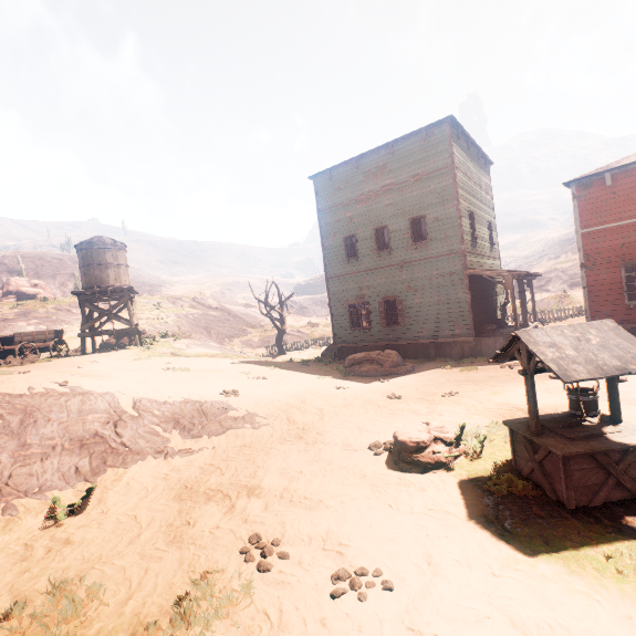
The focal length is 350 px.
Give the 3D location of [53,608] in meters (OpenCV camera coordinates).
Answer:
(-3.07, 3.38, 4.16)

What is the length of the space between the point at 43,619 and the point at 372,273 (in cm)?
1743

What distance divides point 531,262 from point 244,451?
7296 centimetres

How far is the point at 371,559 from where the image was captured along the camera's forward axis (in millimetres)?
4266

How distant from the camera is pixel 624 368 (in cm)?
438

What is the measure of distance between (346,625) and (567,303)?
124 feet

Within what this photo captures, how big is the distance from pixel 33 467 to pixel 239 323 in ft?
119

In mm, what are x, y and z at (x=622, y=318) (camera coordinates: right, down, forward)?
(12144, -6, 13950)

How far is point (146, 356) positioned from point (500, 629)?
19.8 metres

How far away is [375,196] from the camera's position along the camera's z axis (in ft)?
61.6

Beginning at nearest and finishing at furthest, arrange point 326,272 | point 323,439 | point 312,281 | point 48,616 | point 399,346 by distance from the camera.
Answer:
1. point 48,616
2. point 323,439
3. point 399,346
4. point 326,272
5. point 312,281

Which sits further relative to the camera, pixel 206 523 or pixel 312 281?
pixel 312 281

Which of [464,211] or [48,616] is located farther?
[464,211]

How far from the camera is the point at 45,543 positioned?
5.55m

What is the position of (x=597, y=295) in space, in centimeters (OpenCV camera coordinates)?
(1157, -92, 1446)

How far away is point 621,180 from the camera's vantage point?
44.5 feet

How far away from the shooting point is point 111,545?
5.24 meters

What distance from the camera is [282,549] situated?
15.3ft

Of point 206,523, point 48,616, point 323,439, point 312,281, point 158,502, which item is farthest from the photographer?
point 312,281

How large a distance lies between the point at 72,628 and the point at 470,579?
428cm

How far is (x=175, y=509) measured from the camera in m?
6.08

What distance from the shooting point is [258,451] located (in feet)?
27.2

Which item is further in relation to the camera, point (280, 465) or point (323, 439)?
point (323, 439)
